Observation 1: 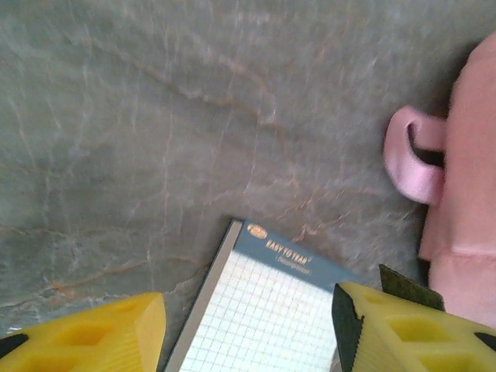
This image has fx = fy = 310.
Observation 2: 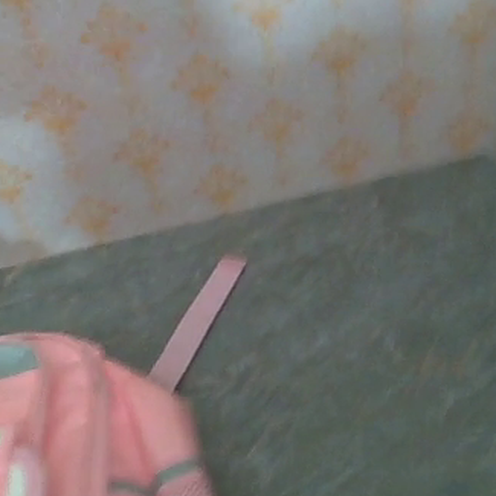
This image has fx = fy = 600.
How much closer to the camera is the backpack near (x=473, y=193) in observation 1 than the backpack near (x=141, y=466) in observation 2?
185 mm

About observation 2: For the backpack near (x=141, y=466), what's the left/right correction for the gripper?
58 mm left

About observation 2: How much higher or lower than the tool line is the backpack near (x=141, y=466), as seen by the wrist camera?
232 mm down

